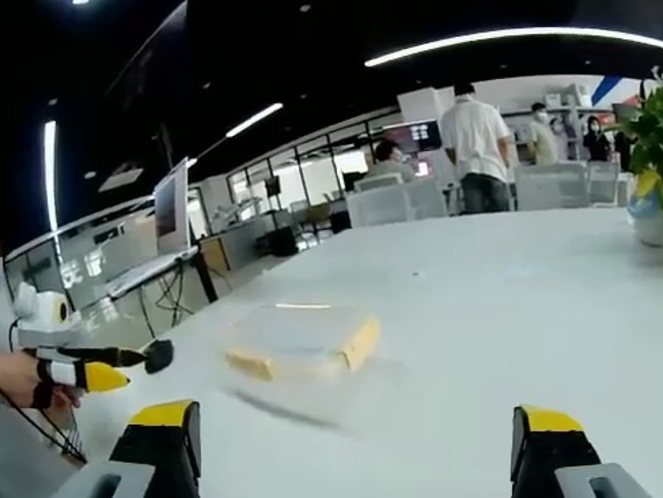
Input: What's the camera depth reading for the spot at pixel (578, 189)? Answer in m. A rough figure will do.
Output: Maybe 1.4 m.
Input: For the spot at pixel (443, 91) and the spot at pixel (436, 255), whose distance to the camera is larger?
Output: Probably the spot at pixel (443, 91).
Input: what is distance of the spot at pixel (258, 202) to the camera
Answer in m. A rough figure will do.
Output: Around 5.5 m.
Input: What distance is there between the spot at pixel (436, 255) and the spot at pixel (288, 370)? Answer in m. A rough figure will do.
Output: About 0.5 m.
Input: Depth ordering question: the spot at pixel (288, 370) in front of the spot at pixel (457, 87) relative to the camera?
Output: yes
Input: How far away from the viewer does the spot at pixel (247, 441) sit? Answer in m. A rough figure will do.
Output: It's roughly 0.2 m from the lens.
